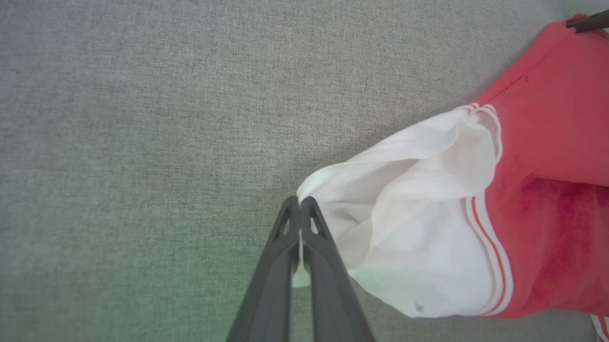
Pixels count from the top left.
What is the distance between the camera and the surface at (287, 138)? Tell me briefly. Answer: 4.6 in.
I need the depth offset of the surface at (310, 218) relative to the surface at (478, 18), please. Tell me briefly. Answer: -2.9 in, approximately.
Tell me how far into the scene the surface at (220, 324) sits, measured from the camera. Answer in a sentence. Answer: Its depth is about 4.1 in.
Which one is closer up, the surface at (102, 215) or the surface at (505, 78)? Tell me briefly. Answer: The surface at (102, 215).
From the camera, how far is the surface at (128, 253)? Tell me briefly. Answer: About 3.8 in.
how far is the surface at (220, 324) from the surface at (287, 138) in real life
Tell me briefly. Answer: Roughly 3.5 in in a straight line.
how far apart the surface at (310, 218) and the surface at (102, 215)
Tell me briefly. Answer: About 3.5 in.
